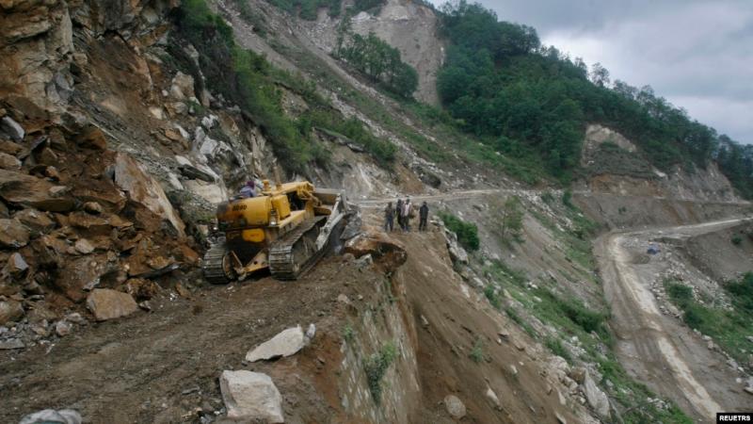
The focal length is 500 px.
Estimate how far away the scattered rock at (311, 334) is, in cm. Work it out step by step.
Opposite edges: (313, 323), (307, 344)
True size ~ 28.1 cm
Size in pixels = sqrt((313 - 307)**2 + (344 - 323)**2) = 22 px
Depth = focal length * true size / size in pixels = 500 * 28.1 / 22 = 638.6 cm
